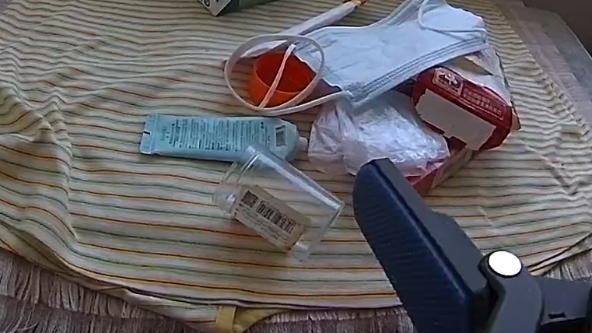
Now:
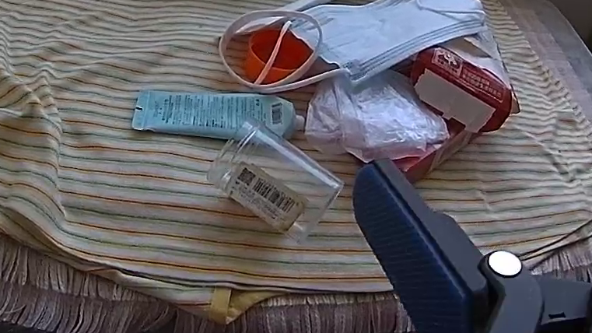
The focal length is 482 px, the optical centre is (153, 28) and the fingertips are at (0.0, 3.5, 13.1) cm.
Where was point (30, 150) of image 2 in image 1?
[41, 174]
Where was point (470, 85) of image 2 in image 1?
[470, 104]
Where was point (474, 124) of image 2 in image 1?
[475, 142]
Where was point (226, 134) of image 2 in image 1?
[231, 156]
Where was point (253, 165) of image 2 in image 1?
[257, 187]
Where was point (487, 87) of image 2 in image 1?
[487, 105]
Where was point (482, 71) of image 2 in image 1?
[483, 90]
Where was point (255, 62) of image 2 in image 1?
[259, 85]
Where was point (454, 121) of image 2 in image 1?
[455, 140]
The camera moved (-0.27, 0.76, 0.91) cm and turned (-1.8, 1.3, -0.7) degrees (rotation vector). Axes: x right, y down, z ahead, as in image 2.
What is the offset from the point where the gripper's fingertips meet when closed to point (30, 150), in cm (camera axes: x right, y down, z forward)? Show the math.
In image 1: (41, 174)
Lens distortion: small
With the camera's turn undone = (41, 174) rotated by (1.8, -1.3, 0.7) degrees = (29, 157)
Disparity in y = 157 − 150 = 7 px, too small to triangulate
Depth by eye ≈ 26.0 cm
Right of the camera ≈ -6.9 cm
Down from the camera ≈ 6.9 cm
Offset = (right, down, depth) − fingertips = (-6.9, 6.9, 26.0) − (0.0, 3.5, 13.1) = (-6.9, 3.4, 12.9) cm
If I closed now, would that point be between the fingertips? no
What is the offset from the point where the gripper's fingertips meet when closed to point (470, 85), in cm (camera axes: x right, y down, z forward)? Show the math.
In image 1: (470, 104)
Lens distortion: too large to triangulate
Depth by eye ≈ 26.6 cm
Right of the camera ≈ 20.9 cm
Down from the camera ≈ 3.8 cm
Offset = (right, down, depth) − fingertips = (20.9, 3.8, 26.6) − (0.0, 3.5, 13.1) = (20.9, 0.3, 13.5) cm
If I closed now, would that point be between the fingertips? no
